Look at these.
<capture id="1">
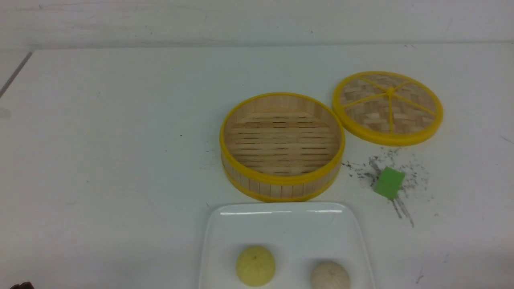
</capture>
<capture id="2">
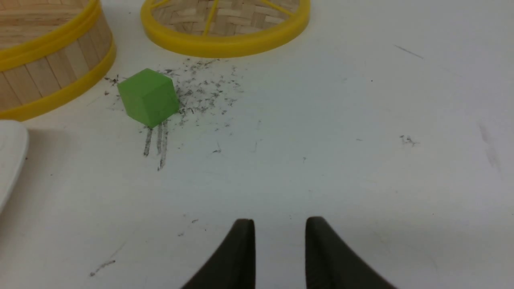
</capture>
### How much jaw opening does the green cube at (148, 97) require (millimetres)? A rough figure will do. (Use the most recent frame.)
51

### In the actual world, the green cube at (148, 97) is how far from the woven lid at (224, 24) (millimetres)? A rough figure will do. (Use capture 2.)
163

